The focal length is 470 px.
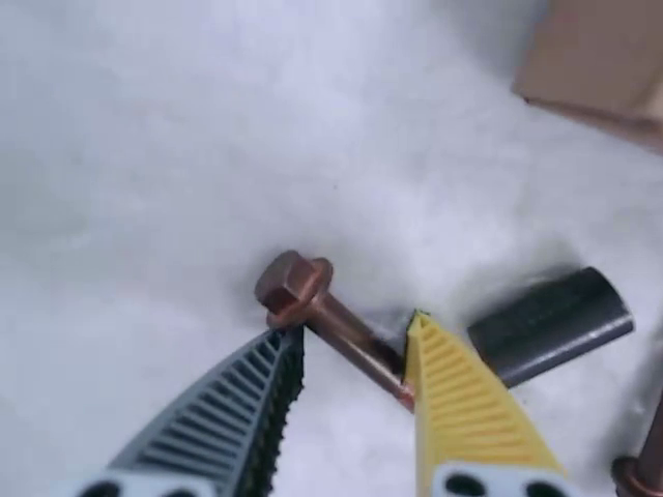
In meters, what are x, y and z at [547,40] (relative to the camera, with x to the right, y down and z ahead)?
(0.043, -0.041, 0.094)

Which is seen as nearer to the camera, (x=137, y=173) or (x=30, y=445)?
(x=137, y=173)

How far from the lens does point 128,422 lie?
139 millimetres

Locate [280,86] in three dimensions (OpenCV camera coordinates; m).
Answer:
(-0.011, -0.036, 0.103)

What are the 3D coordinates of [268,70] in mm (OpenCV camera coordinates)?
(-14, -39, 102)

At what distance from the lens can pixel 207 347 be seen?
5.07 inches

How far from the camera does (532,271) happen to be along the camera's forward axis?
0.117 metres

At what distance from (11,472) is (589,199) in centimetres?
18.7

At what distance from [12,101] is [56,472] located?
0.113 meters

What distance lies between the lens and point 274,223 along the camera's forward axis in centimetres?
11.5

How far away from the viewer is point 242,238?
117 mm

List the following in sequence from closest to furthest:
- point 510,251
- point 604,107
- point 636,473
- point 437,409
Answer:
point 604,107 < point 437,409 < point 510,251 < point 636,473

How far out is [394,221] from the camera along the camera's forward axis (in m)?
0.114

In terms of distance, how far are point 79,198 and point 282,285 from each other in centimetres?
5.5

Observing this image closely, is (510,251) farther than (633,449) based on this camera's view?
No

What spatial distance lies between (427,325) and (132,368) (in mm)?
83

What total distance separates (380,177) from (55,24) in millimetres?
78

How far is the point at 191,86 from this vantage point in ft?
0.341

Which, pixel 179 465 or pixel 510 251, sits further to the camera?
pixel 510 251

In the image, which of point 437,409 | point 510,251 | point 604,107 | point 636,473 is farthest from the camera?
point 636,473

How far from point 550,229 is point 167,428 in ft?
0.312

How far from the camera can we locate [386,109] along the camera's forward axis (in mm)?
104

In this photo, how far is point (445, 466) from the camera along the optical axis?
0.079m
